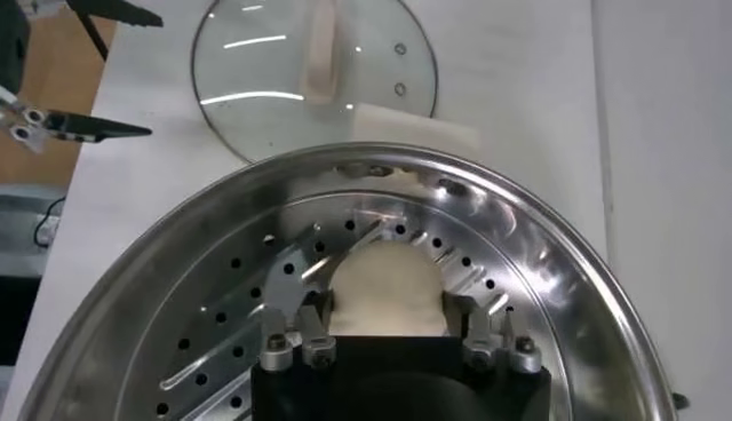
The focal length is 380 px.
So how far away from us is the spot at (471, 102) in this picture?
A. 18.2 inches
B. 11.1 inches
A
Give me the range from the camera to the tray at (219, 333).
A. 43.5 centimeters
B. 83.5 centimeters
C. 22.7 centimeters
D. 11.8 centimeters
C
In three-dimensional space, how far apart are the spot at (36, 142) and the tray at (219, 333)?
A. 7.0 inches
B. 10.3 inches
A
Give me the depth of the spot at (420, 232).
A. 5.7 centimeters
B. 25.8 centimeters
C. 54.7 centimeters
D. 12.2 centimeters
B
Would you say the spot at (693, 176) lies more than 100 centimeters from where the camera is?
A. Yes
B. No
B
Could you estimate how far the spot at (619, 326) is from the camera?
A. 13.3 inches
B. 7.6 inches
B
